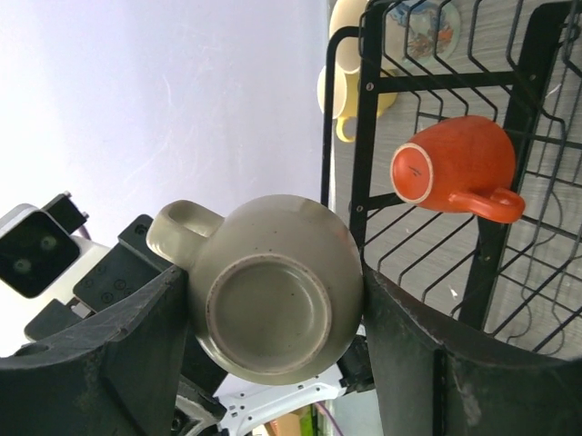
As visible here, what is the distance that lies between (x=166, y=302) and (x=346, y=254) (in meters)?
0.06

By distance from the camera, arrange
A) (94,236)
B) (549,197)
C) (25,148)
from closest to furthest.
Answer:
1. (549,197)
2. (25,148)
3. (94,236)

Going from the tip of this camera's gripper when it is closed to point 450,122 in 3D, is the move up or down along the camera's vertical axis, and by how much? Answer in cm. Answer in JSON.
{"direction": "up", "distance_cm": 8.0}

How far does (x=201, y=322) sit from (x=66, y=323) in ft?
0.41

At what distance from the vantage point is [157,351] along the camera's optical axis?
0.10 m

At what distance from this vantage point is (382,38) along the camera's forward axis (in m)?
0.27

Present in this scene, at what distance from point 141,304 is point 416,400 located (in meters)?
0.07

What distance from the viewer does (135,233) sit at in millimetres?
232

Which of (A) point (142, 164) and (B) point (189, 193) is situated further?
(B) point (189, 193)

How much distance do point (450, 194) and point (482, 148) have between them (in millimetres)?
33

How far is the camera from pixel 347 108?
0.57 meters

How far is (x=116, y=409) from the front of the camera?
0.249 ft

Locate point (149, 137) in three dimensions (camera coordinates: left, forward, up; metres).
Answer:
(0.260, 0.720, 0.148)

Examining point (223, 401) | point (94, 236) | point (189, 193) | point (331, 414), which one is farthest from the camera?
point (331, 414)

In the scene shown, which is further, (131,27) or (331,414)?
(331,414)

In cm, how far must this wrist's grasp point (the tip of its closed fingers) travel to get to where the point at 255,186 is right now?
69.8

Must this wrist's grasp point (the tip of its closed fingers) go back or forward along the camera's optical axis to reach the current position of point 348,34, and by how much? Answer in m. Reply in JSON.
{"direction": "forward", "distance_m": 0.112}

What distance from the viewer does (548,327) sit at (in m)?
0.42

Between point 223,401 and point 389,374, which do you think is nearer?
point 389,374

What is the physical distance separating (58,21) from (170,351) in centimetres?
69.9

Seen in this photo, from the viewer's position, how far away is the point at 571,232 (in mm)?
387

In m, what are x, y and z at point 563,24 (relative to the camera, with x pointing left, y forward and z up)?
(-0.246, 0.357, 0.176)

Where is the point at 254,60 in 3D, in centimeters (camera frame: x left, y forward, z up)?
(7.2, 77.0, 30.8)

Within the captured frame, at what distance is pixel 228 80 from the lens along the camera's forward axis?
758mm

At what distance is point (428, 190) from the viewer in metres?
0.23

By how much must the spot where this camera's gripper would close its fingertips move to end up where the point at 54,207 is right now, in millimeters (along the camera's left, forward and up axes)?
(137, 84, 26)

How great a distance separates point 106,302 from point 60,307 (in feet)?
0.08
